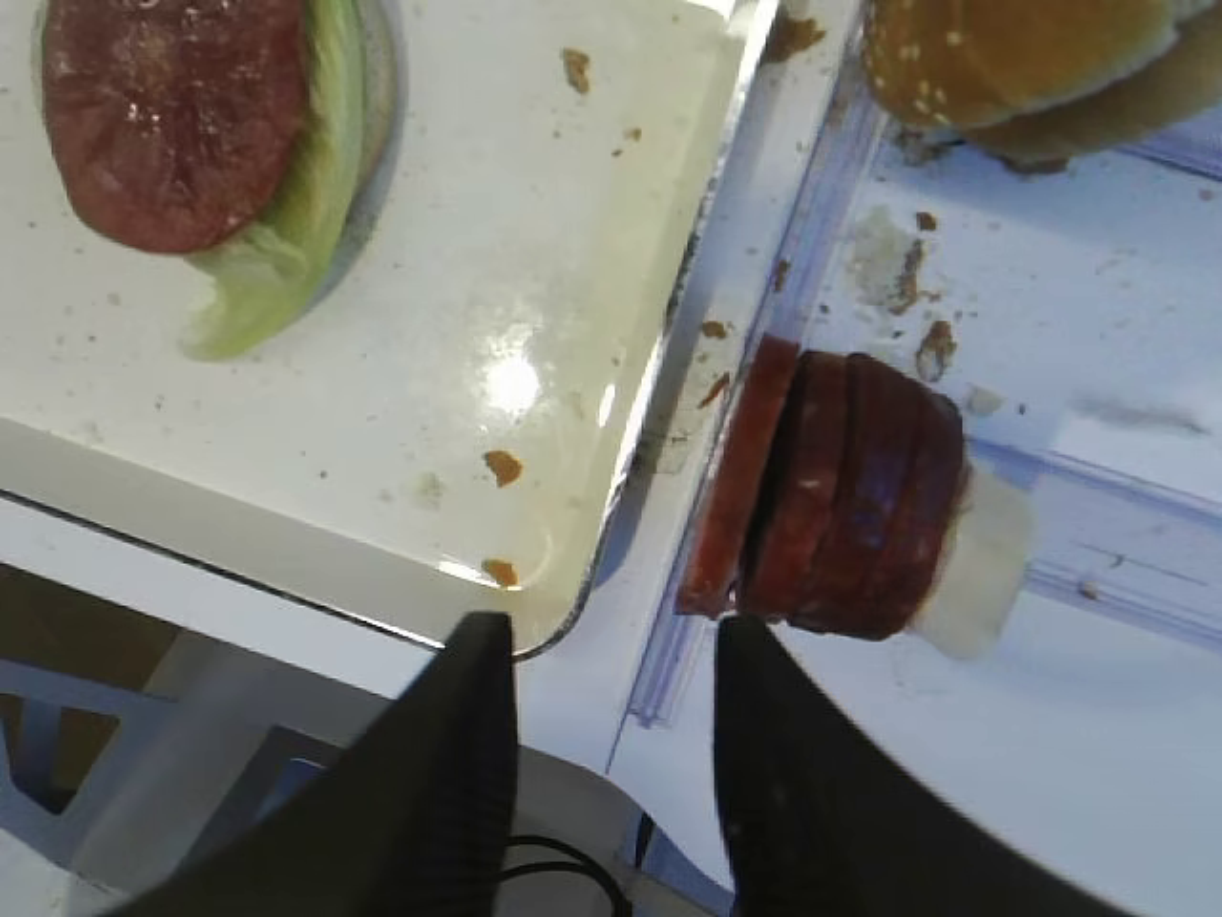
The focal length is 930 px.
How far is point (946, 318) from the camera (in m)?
0.233
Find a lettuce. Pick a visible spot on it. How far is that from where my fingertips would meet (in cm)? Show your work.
Where the fingertips would meet: at (612, 621), depth ~ 12.2 cm
Lettuce: at (270, 272), depth ~ 22.9 cm
Ahead = object depth - fingertip depth = 22.9 - 12.2 = 10.7 cm
Right of the fingertips ~ -8.4 cm
Down from the fingertips ~ -6.4 cm
Total distance = sqrt(ahead**2 + right**2 + down**2) = sqrt(10.7**2 + (-8.4)**2 + (-6.4)**2) = 15.0 cm
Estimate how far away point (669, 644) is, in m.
0.267
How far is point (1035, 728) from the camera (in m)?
0.256
